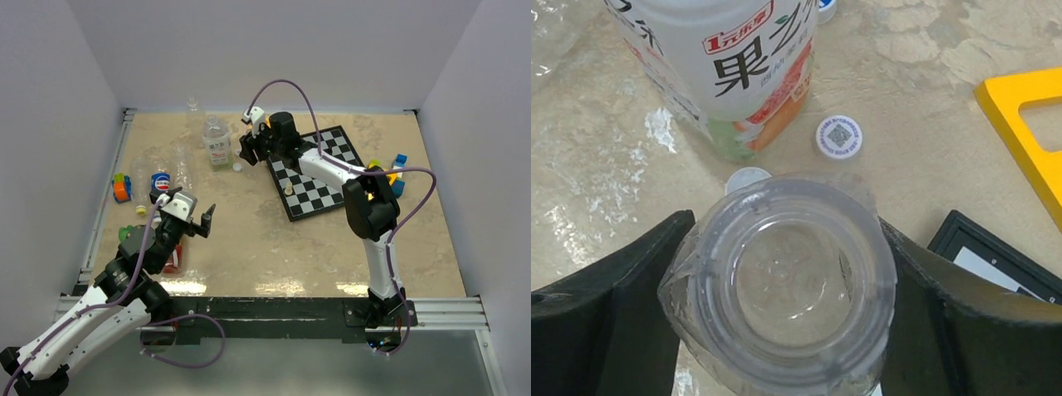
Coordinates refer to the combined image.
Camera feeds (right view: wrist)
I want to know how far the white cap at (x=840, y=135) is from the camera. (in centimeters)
26.6 cm.

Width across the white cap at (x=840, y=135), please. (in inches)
1.1 in.

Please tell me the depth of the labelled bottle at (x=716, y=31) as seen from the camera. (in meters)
0.129 m.

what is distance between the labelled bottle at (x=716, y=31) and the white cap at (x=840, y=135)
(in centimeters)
15.0 cm.

